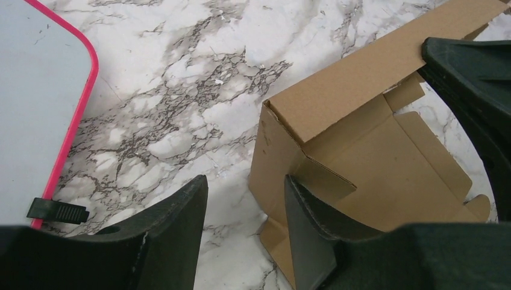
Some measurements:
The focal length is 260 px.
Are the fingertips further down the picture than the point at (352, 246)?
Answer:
no
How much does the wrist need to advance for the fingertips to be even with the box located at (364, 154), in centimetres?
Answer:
~9.6 centimetres
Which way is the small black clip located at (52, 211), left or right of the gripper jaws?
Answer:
left
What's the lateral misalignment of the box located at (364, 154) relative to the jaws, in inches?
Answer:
4.9 inches to the right
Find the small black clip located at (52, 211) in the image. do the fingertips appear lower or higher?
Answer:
higher
